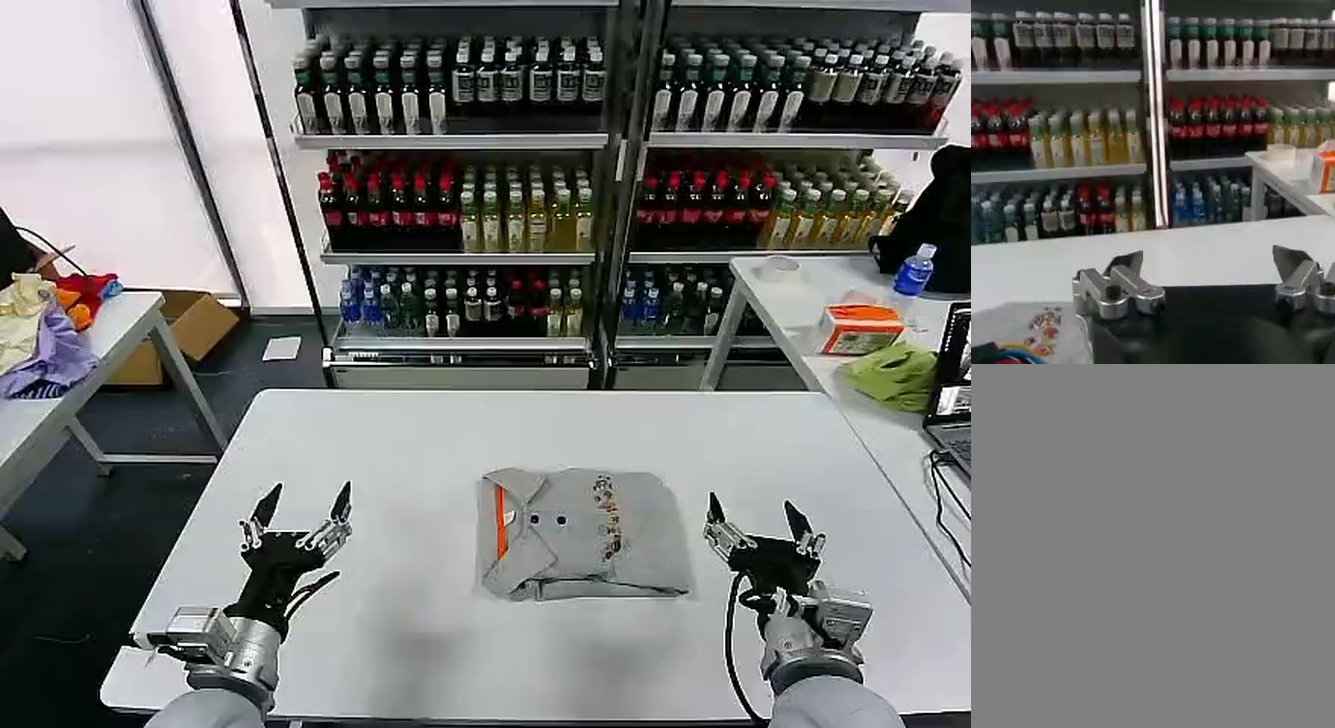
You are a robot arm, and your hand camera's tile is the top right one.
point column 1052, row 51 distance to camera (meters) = 1.28
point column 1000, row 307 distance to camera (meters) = 0.38
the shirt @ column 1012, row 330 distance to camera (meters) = 0.36
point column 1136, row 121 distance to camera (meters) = 1.33
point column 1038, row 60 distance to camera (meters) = 1.30
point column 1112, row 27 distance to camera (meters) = 1.26
